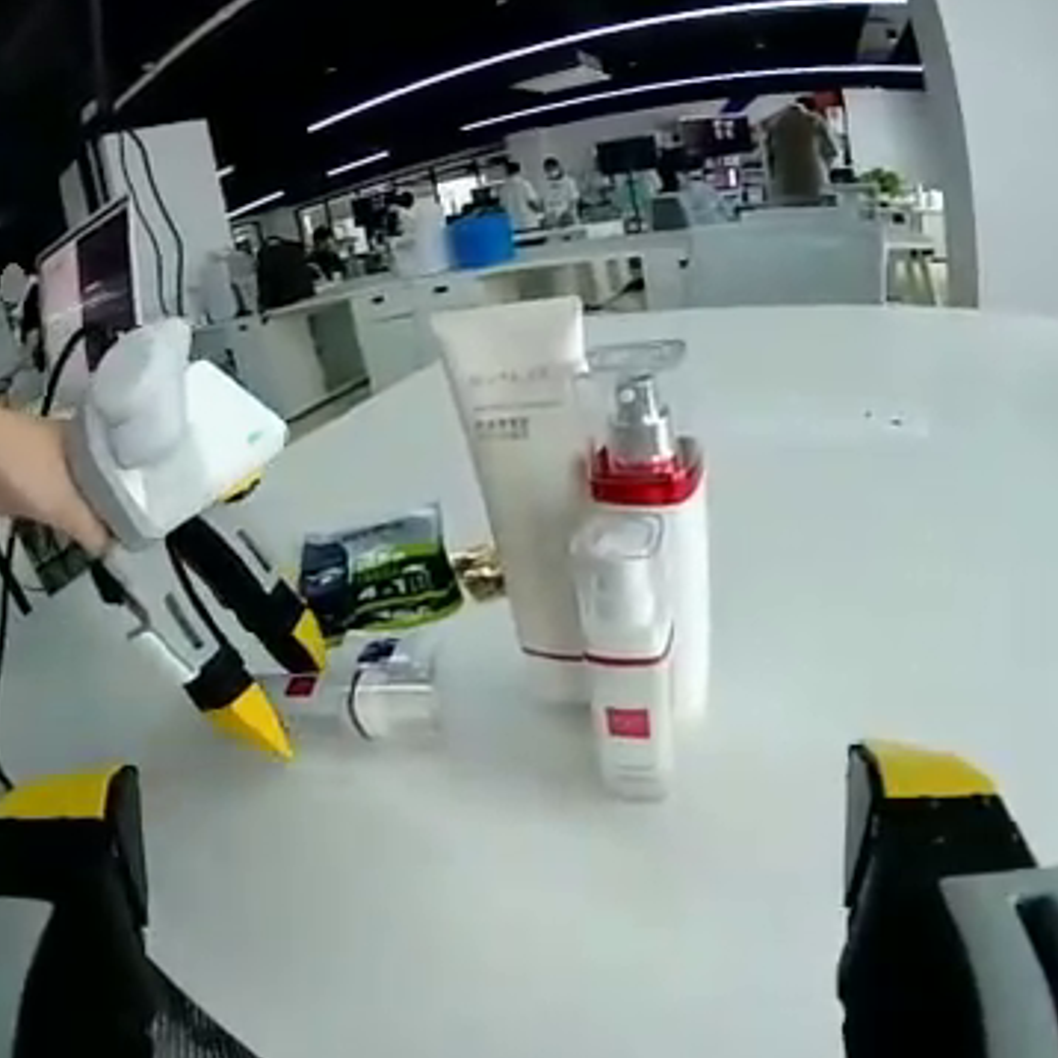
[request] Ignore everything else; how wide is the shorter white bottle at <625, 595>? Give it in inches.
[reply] About 1.1in.
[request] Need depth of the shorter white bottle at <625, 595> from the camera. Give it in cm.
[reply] Close to 18.5cm.
